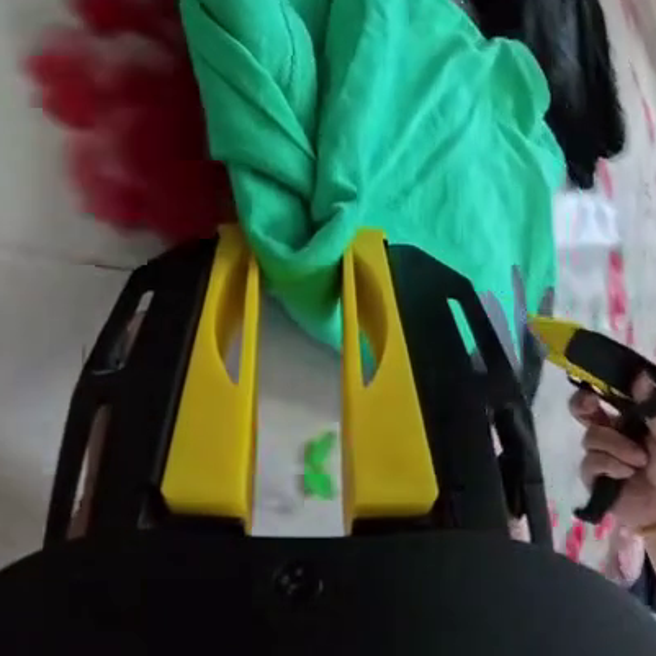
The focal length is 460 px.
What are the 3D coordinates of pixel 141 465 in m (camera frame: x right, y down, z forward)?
(-0.029, 0.023, 0.070)

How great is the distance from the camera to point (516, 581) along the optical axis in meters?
0.054

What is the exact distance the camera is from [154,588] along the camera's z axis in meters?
0.051

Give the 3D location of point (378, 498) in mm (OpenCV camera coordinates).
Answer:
(8, 26, 69)

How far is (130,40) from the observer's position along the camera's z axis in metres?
0.133

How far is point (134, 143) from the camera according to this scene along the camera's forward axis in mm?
141

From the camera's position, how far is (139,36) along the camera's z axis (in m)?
0.135

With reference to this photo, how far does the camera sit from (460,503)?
6.8 centimetres

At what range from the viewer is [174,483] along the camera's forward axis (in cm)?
6.9

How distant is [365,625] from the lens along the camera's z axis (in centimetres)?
5.0

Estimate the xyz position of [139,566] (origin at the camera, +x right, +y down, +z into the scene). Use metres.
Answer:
(-0.023, 0.032, 0.053)

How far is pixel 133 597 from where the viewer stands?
0.164ft
